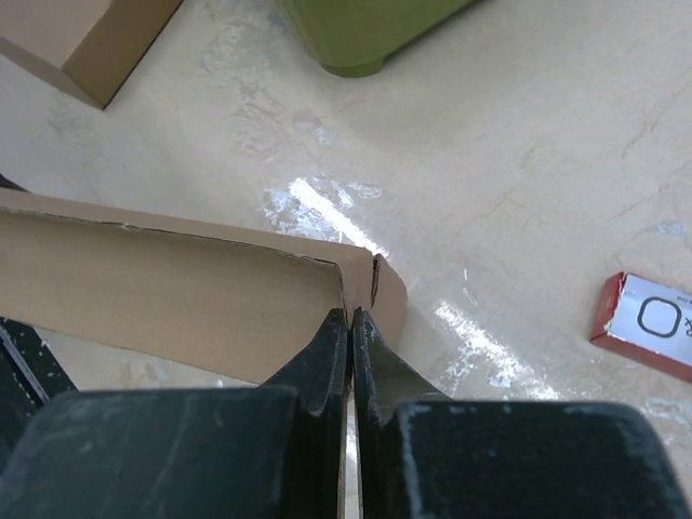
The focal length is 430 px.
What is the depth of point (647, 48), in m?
0.366
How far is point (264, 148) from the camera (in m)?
0.426
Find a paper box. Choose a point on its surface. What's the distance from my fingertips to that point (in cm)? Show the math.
Where the fingertips would meet: pixel (350, 317), depth ≈ 14.9 cm
Paper box: pixel (642, 323), depth ≈ 28.1 cm
Ahead = object depth − fingertip depth = 28.1 − 14.9 = 13.2 cm
Right of the fingertips ≈ 19.4 cm
Down from the fingertips ≈ 2.1 cm
Total distance = √(ahead² + right² + down²) = √(13.2² + 19.4² + 2.1²) = 23.6 cm
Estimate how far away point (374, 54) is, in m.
0.383
